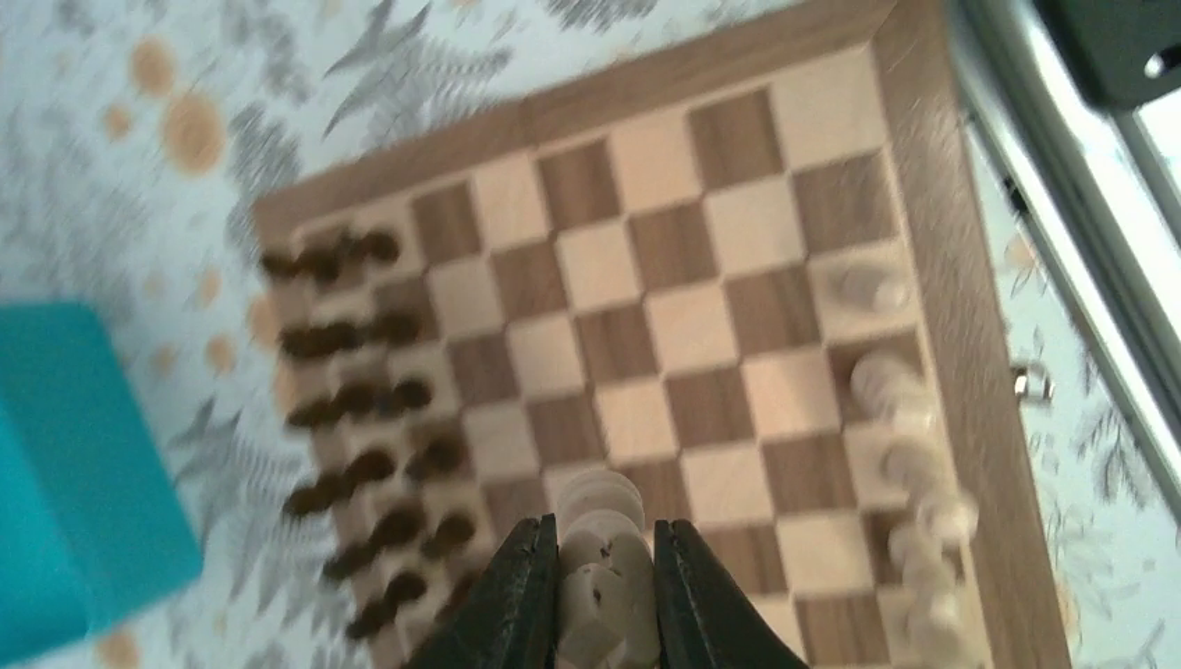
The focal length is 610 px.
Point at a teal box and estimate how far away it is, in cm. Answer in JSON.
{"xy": [100, 551], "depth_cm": 30.3}
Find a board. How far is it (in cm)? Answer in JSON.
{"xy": [628, 222], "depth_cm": 22.5}
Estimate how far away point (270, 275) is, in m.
0.242
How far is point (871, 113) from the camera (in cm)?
19.8
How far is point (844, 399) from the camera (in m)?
0.213
